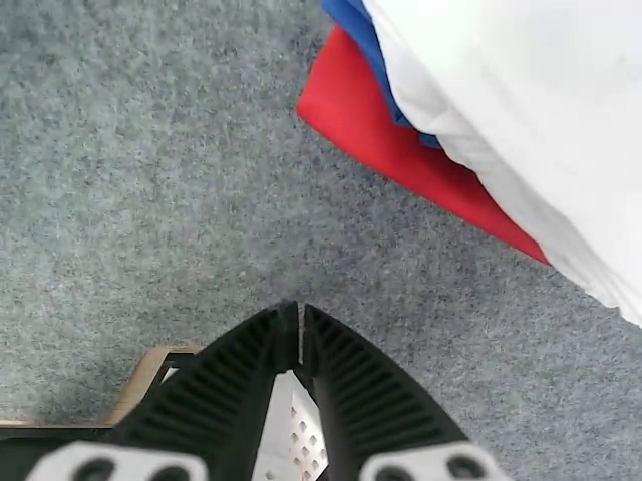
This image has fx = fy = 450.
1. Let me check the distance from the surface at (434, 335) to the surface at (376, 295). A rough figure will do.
40 mm
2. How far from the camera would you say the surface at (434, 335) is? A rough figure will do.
239 mm
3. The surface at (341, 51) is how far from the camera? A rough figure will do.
165 mm
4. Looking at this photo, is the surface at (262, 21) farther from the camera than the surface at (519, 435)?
nope
